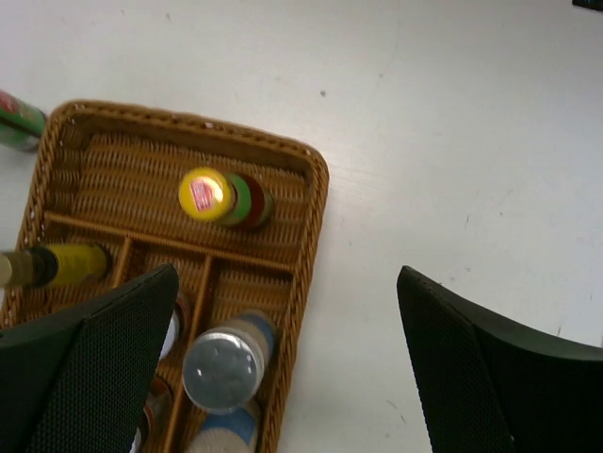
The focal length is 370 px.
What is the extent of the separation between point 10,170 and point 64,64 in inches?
5.47

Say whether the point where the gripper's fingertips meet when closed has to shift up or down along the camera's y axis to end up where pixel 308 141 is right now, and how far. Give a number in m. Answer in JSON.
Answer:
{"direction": "up", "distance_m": 0.123}

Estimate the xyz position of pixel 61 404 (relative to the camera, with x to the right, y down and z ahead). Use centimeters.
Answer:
(-5.2, 3.7, 7.9)

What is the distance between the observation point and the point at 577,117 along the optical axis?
1.454 feet

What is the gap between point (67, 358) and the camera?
0.081 meters

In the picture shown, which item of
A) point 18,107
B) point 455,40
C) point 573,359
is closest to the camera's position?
point 573,359

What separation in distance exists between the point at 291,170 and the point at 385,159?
113mm

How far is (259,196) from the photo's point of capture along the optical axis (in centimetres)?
31.8

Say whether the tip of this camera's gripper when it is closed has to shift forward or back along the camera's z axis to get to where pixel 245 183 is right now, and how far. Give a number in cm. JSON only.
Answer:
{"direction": "forward", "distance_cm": 14.2}

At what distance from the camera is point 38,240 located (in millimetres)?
376

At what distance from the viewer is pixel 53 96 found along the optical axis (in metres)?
0.430

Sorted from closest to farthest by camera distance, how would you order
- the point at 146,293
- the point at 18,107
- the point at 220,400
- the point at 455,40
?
1. the point at 146,293
2. the point at 220,400
3. the point at 18,107
4. the point at 455,40

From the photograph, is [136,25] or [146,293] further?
[136,25]

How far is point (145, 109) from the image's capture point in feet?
1.217

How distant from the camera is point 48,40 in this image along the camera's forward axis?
0.432m

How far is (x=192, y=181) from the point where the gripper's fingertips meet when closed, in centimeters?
11.5

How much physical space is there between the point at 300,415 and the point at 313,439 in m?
0.031

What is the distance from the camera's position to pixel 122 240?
418 mm

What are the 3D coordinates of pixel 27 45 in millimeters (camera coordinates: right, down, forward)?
(-323, -219, 431)

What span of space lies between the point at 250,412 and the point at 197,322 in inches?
4.22

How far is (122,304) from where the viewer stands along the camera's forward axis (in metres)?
0.105

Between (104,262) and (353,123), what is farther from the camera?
(353,123)

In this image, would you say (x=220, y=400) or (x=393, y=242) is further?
(x=393, y=242)

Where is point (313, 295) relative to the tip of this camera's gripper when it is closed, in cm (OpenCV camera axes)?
(2.0, 5.7, 27.8)

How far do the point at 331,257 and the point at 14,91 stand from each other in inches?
16.50

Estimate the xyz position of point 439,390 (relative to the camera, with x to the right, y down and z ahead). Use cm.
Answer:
(3.9, 4.4, 10.3)

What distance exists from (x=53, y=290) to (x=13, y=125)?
17.8cm
